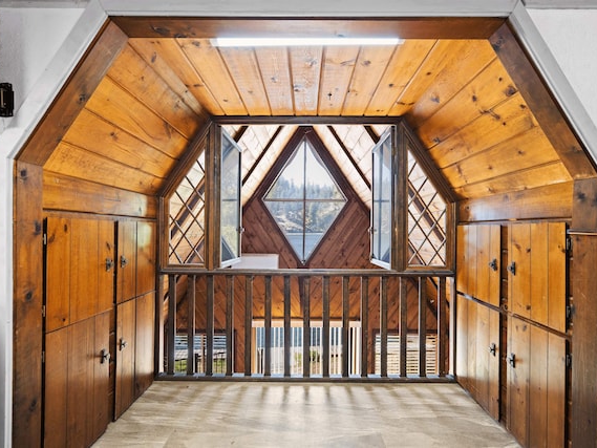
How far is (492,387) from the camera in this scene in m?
2.48

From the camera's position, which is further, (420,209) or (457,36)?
(420,209)

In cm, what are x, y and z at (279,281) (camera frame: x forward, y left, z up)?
(590, 24, -75)

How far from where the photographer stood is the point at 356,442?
2.23 m

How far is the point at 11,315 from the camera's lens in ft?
4.75

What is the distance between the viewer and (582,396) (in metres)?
1.52

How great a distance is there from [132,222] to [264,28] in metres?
1.57

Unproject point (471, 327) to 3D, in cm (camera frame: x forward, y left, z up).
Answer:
(282, -108, -65)

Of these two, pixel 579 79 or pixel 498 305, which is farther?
pixel 498 305

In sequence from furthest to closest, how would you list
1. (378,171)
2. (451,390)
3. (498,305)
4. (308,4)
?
(378,171) → (451,390) → (498,305) → (308,4)

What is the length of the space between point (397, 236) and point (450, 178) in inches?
20.3

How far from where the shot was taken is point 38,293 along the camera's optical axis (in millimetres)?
1612

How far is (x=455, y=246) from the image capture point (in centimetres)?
308

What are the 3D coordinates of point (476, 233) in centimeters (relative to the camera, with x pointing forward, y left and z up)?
(269, -107, -6)

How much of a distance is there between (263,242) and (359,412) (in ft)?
11.2

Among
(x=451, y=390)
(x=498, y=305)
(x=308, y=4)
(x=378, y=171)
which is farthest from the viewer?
(x=378, y=171)

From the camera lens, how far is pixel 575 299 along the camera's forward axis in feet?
5.18

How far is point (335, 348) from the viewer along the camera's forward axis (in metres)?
6.77

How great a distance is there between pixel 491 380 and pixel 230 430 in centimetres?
145

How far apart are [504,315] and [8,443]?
7.22 ft

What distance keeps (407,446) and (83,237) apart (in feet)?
5.96

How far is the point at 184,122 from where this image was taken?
9.00 feet

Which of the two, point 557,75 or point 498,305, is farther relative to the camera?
point 498,305
